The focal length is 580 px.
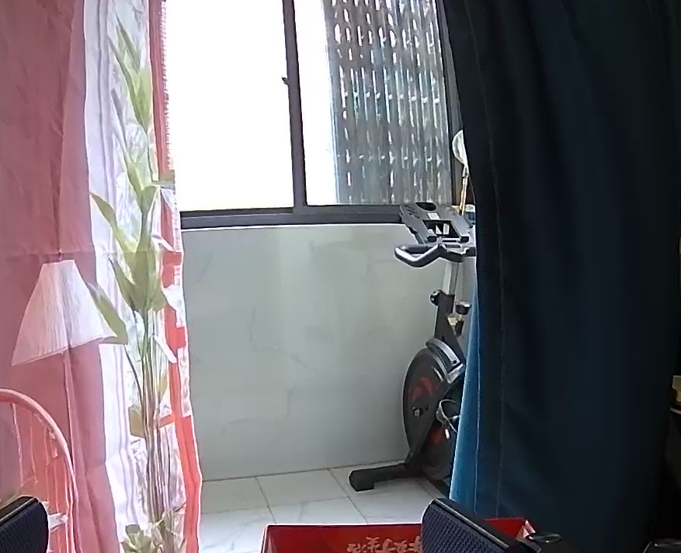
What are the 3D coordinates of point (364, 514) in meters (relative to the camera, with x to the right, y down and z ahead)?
(0.102, 0.818, 1.901)

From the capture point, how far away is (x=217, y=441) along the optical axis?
2.189 metres

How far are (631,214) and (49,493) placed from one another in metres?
0.801

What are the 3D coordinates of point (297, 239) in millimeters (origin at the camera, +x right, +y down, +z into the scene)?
(-164, -145, 2261)

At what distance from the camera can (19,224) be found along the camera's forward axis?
0.609m

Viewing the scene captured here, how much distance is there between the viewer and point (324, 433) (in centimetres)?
230.7

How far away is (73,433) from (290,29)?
2.046 m

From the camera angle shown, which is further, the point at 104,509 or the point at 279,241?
the point at 279,241

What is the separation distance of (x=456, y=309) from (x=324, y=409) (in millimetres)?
732

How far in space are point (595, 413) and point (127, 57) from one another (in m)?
0.925

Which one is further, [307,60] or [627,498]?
[307,60]

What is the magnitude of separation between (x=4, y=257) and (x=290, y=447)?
1851 mm

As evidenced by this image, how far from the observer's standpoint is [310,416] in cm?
228.9

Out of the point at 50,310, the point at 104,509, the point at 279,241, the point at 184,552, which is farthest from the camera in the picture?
the point at 279,241

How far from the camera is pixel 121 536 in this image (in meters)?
0.840

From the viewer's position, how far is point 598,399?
667 millimetres

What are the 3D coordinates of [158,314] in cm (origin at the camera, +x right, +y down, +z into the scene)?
(-34.2, 6.8, 105.4)

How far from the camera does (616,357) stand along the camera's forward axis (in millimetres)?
655

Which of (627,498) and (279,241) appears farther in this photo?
(279,241)

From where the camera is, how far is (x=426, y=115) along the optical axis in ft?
8.466

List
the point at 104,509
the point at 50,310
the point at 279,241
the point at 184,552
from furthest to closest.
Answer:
the point at 279,241 > the point at 184,552 > the point at 104,509 > the point at 50,310

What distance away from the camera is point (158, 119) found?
1083mm

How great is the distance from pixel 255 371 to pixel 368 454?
59.7cm
